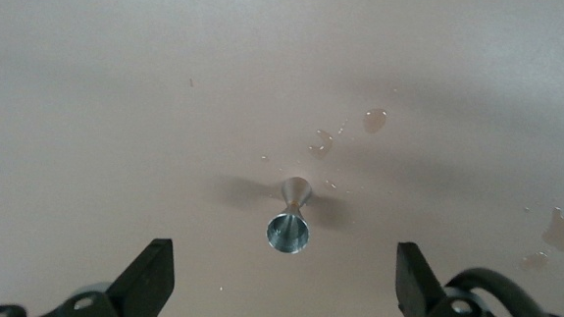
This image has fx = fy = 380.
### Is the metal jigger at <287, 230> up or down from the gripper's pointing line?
Down.

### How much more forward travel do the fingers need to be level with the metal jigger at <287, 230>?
Roughly 26.0 centimeters.

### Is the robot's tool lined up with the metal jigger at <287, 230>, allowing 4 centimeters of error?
No.

